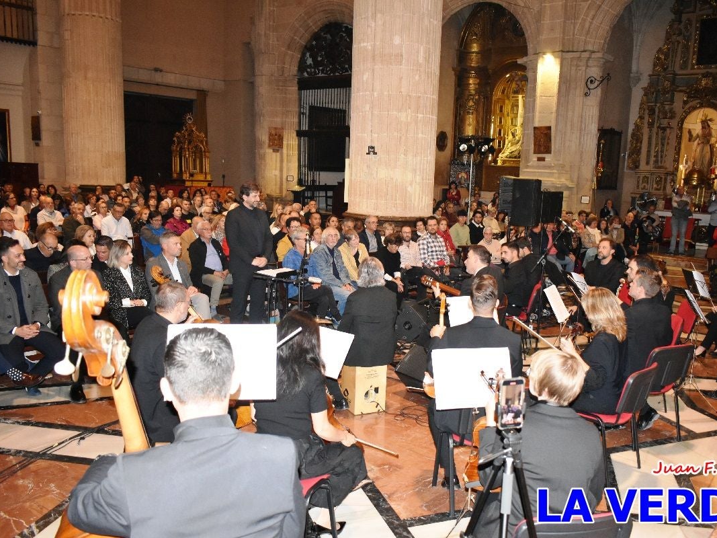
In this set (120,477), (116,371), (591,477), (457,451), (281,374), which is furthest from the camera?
(457,451)

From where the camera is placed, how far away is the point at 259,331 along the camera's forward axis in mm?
2969

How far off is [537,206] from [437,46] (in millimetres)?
2900

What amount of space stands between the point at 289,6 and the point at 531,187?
12.9 meters

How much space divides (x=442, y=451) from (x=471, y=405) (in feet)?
2.77

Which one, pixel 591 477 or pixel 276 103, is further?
pixel 276 103

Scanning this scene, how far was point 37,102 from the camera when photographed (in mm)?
16616

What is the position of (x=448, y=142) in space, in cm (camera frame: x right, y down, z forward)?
(293, -409, 1893)

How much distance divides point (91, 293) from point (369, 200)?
7.52 m

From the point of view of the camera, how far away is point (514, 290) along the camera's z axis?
7.22 m

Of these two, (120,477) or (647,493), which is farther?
(647,493)

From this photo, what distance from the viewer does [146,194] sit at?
1778 centimetres

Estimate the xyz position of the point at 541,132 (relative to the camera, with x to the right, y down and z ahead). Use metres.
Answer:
(4.58, -3.43, 14.51)

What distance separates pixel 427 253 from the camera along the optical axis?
28.2ft

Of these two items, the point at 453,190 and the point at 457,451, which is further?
the point at 453,190

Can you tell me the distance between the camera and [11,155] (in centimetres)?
1660

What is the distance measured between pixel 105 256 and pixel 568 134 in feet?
38.1

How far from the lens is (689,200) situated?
47.5 ft

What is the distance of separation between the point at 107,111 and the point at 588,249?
12.4 metres

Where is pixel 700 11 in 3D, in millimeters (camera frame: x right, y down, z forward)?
(9841, -7415, 16437)

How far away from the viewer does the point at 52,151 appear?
55.1 ft

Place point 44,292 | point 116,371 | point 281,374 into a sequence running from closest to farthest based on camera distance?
point 116,371 < point 281,374 < point 44,292

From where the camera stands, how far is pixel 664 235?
16.0 metres
